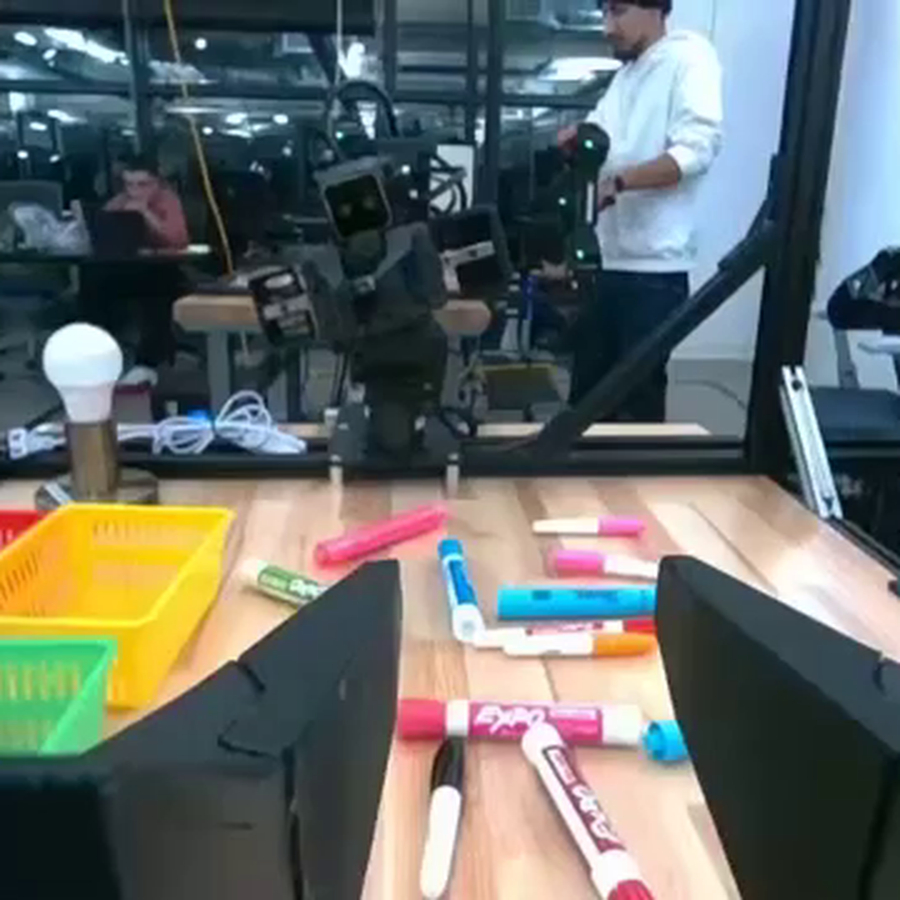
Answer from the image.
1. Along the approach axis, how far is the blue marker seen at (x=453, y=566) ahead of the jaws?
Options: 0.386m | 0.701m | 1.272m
0.386m
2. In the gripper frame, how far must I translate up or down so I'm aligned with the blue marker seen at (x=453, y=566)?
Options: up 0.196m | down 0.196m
down 0.196m
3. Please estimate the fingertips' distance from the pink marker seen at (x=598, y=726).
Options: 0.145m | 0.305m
0.305m
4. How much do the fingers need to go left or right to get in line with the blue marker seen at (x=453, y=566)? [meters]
left 0.018m
